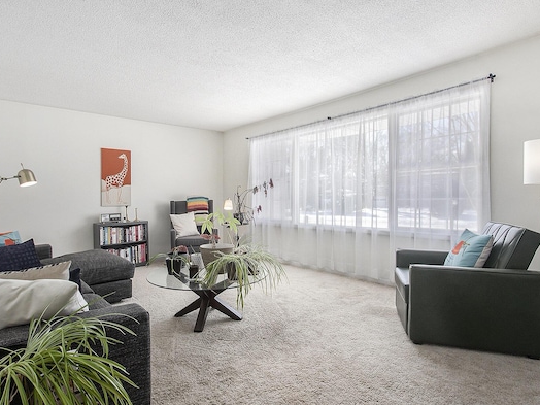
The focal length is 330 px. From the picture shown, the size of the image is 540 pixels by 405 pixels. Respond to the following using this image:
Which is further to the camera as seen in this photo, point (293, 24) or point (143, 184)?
point (143, 184)

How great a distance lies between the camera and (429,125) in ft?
12.0

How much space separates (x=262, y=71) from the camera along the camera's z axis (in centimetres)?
353

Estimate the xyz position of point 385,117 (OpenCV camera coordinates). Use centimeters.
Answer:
(141, -103, 409)

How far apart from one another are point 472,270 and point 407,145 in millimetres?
1858

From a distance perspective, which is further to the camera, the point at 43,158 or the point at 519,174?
the point at 43,158

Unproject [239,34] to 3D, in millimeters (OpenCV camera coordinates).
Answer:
(-259, -1405, 2713)

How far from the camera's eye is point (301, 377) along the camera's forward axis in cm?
201

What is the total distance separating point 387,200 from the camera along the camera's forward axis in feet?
13.3

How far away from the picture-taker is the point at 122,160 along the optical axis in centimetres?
526

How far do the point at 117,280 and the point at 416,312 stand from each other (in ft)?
9.00

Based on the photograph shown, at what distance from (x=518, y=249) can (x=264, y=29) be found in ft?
8.08

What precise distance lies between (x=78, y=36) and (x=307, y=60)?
2075 mm

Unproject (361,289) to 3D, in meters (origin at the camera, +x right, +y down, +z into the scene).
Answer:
(1.07, 1.02, 3.93)

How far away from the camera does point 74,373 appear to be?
2.64ft

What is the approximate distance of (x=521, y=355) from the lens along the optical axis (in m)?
2.32

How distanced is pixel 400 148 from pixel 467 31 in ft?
4.42

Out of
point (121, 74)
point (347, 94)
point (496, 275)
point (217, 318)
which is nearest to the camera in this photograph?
point (496, 275)

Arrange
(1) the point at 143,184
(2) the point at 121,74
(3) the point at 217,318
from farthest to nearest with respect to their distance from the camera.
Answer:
(1) the point at 143,184 → (2) the point at 121,74 → (3) the point at 217,318

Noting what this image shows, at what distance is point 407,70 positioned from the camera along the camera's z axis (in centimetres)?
368

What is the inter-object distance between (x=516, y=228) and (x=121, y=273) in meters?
3.41

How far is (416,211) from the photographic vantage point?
12.4 feet
